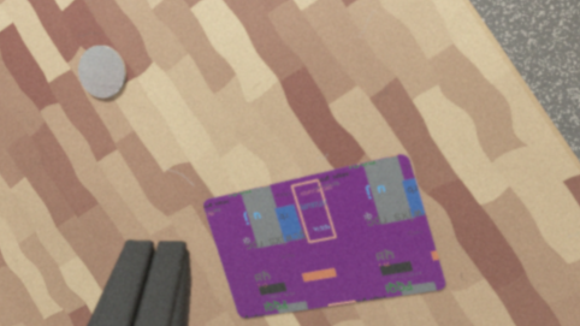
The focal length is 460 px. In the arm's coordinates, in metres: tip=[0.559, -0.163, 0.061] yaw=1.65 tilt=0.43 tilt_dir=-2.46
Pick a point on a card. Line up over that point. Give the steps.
Card: at (326, 239)
Going straight down, the gripper lands at: (233, 185)
Gap right in the image ≈ 0.039 m
Gap up in the image ≈ -0.018 m
Image right, in the arm's axes = (cos(yaw), sin(yaw)) = (cos(1.65), sin(1.65)) = (-0.079, 0.997)
Image up, in the arm's axes = (-sin(yaw), cos(yaw)) = (-0.997, -0.079)
Move = gap right × image right + gap up × image up = 0.039 × (-0.079, 0.997) + (-0.018) × (-0.997, -0.079) = (0.015, 0.040) m
Goal = tip + move = (0.559, -0.163) + (0.015, 0.040) = (0.574, -0.123) m
Distance to move = √(0.015² + 0.040²) = 0.043 m
Already lined up (within 0.02 m)? 0.043 ≥ 0.02, so no
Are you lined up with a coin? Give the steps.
Coin: at (101, 71)
Going straight down, the gripper lands at: (233, 185)
Gap right in the image ≈ -0.060 m
Gap up in the image ≈ 0.045 m
Image right, in the arm's axes = (cos(yaw), sin(yaw)) = (cos(1.65), sin(1.65)) = (-0.079, 0.997)
Image up, in the arm's axes = (-sin(yaw), cos(yaw)) = (-0.997, -0.079)
Move = gap right × image right + gap up × image up = -0.060 × (-0.079, 0.997) + 0.045 × (-0.997, -0.079) = (-0.040, -0.063) m
Goal = tip + move = (0.559, -0.163) + (-0.040, -0.063) = (0.519, -0.226) m
Distance to move = √((-0.040)² + (-0.063)²) = 0.075 m
Lined up (within 0.02 m)? 0.075 ≥ 0.02, so no
